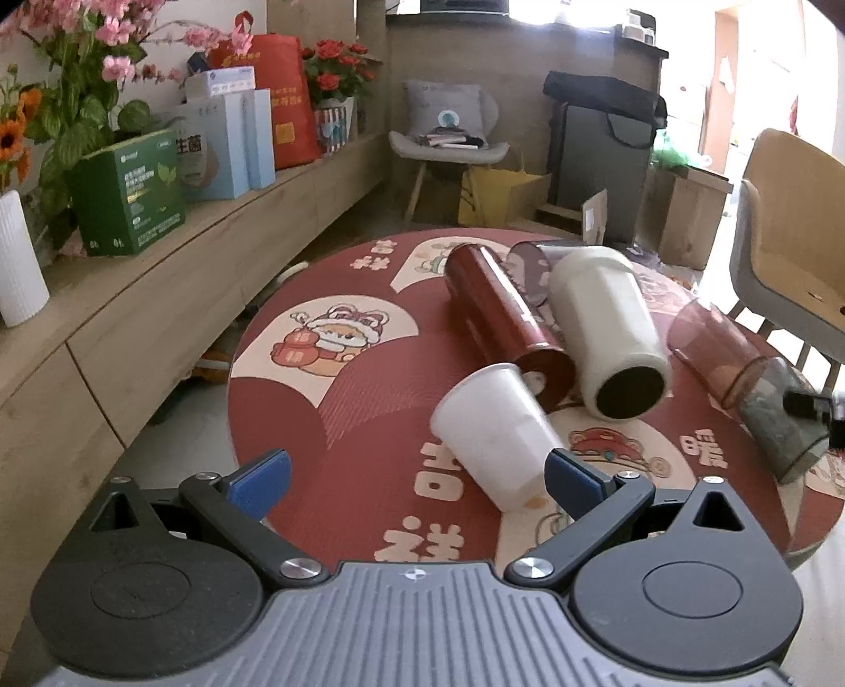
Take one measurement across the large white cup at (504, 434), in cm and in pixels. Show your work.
Actual span: about 5.2 cm
Edges: (465, 469), (538, 405)
Apparent span = sqrt((538 - 465)^2 + (469 - 405)^2) = 97 px
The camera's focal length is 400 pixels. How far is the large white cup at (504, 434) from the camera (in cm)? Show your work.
Depth = focal length * actual span / apparent span = 400 * 5.2 / 97 = 21.4 cm
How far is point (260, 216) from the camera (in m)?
0.807
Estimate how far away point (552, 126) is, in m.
1.451
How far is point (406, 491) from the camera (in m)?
0.221
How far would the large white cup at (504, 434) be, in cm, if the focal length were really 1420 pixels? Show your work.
Depth = focal length * actual span / apparent span = 1420 * 5.2 / 97 = 76.1 cm
